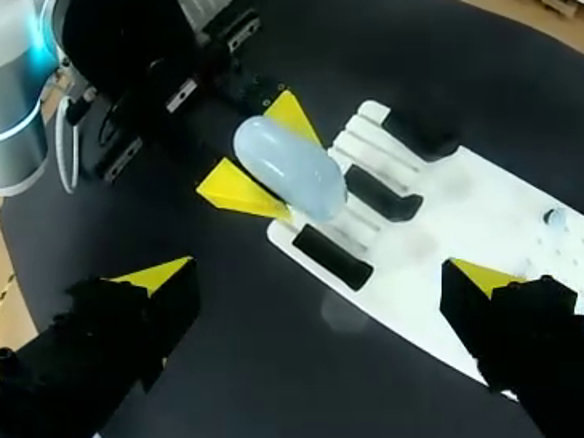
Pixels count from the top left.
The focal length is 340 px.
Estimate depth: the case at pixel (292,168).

About 4.8in

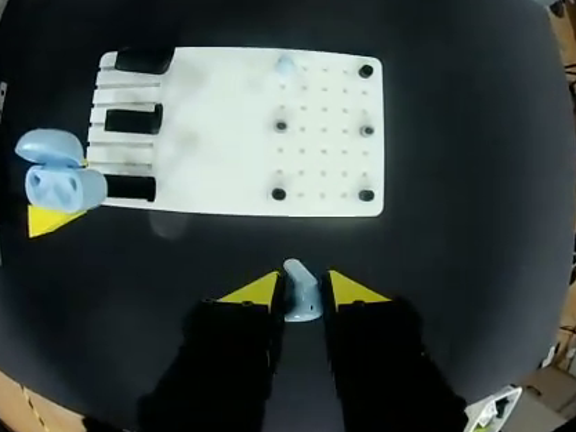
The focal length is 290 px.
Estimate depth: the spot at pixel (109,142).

About 9.5in

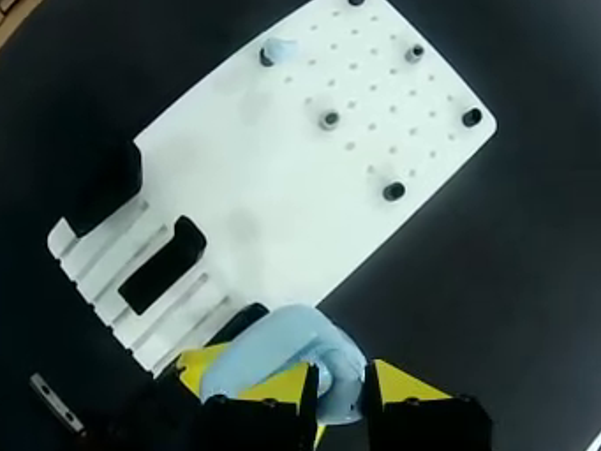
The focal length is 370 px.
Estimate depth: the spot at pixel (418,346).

About 9.4in

